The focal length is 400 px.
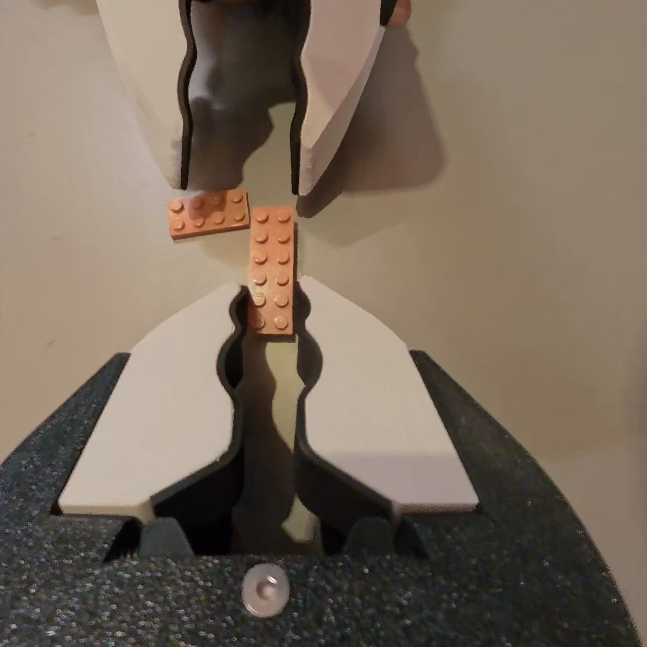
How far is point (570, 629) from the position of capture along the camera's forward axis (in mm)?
55

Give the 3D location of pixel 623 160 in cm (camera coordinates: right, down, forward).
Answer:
(11.2, -6.3, 17.0)

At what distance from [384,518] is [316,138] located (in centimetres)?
11.2

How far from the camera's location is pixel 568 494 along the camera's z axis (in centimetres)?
14.2

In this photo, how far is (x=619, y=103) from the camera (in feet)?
0.58

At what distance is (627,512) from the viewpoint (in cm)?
14.1

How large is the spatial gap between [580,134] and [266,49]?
0.14 meters

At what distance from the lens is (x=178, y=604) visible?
4.7cm

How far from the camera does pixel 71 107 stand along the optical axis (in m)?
0.17

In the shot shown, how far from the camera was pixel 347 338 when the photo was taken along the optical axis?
10.1 centimetres

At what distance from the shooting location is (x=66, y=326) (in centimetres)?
14.4

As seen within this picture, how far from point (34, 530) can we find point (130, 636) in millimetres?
24

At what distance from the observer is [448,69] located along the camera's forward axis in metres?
0.18

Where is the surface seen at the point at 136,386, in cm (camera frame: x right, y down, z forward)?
(-4.0, 1.3, 8.1)

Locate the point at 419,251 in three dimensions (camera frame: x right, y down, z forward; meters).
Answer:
(0.034, -0.028, 0.158)
